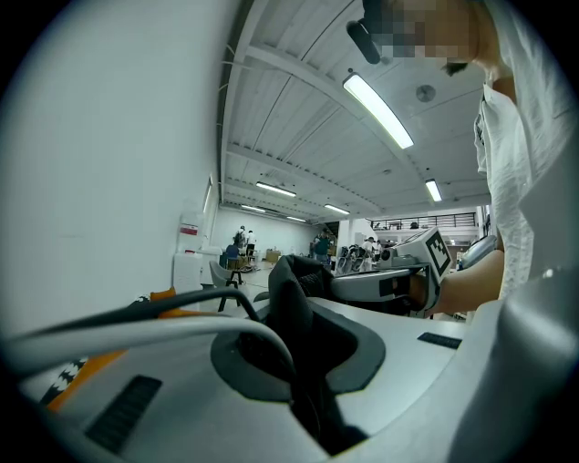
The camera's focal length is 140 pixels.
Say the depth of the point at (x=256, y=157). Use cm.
244.3 cm.
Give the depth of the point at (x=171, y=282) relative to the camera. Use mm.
1089 mm.
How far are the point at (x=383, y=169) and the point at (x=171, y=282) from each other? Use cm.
368.8 cm.
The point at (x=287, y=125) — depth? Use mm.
1717 mm.
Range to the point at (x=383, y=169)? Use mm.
2255 mm.
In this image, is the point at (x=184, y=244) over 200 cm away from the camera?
No.
